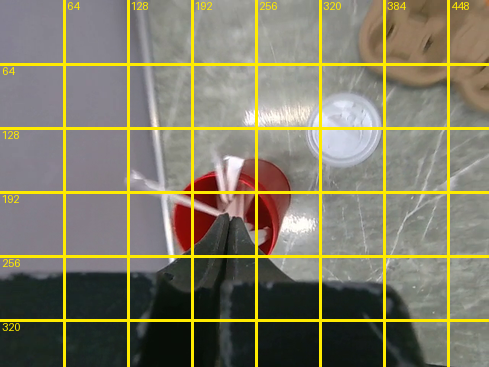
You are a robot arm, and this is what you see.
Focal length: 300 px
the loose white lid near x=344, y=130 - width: 93mm
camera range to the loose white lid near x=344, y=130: 390mm
